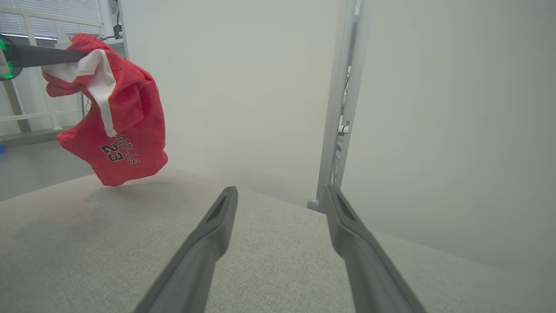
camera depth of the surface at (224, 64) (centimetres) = 70.2
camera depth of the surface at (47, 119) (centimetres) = 197.8
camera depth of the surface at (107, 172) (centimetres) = 38.2
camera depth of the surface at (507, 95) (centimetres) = 39.5
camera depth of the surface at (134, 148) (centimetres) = 36.8
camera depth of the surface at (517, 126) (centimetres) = 40.0
